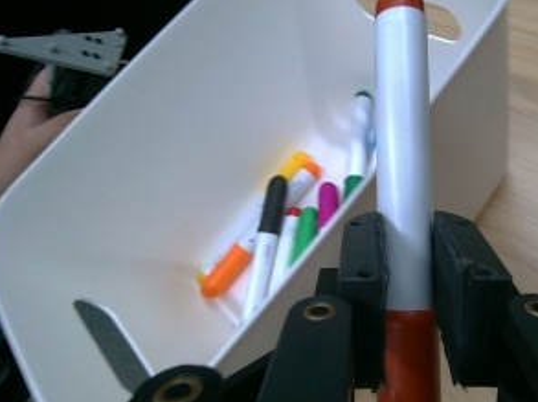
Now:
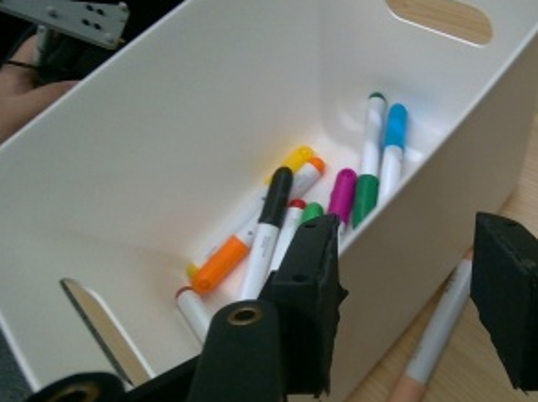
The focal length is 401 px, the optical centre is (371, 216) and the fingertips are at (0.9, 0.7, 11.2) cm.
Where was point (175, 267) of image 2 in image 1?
[185, 276]
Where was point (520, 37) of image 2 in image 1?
[476, 30]
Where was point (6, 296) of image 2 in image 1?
[22, 322]
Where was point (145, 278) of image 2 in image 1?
[158, 289]
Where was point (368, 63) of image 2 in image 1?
[351, 63]
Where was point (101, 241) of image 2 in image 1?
[113, 259]
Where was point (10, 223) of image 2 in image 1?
[27, 252]
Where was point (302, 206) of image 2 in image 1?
[297, 213]
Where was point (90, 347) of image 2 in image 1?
[100, 366]
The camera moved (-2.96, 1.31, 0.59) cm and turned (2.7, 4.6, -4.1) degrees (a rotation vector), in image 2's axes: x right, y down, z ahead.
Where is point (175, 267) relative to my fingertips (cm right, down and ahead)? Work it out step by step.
Same point in image 1: (185, 276)
Lens distortion: small
Without the rotation = (185, 276) rotated by (-2.7, -4.6, 4.1) degrees = (138, 283)
Disparity in x = 138 − 175 = -37 px
Pixels from centre = 138 − 371 = -233 px
Depth = (focal length × move right − pixels from centre × move ahead) / disparity = (401 × (-2.96) − (-233) × 0.59) / (-37) = (-1186.96 − (-137.47)) / (-37) = -1049.49 / (-37) = 28.4 cm
Right of the camera = (x − centre x) × depth / focal length = (175 − 371) × 28.4 / 401 = -13.9 cm
Down from the camera = (y − centre y) × depth / focal length = (267 − 216) × 28.4 / 401 = 3.6 cm
Offset = (right, down, depth) − fingertips = (-13.9, 3.6, 28.4) − (0.9, 0.7, 11.2) = (-14.8, 2.9, 17.2) cm
Between the fingers? no
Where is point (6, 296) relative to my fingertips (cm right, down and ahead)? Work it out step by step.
Same point in image 1: (22, 322)
Lens distortion: small
Without the rotation = (22, 322) rotated by (-2.7, -4.6, 4.1) degrees = (-52, 323)
Disparity in x = -52 − 6 = -58 px
Pixels from centre = -52 − 371 = -423 px
Depth = (focal length × move right − pixels from centre × move ahead) / disparity = (401 × (-2.96) − (-423) × 0.59) / (-58) = (-1186.96 − (-249.57)) / (-58) = -937.39 / (-58) = 16.2 cm
Right of the camera ≈ -14.9 cm
Down from the camera ≈ 3.3 cm
Offset = (right, down, depth) − fingertips = (-14.9, 3.3, 16.2) − (0.9, 0.7, 11.2) = (-15.8, 2.6, 5.0) cm
Between the fingers? no
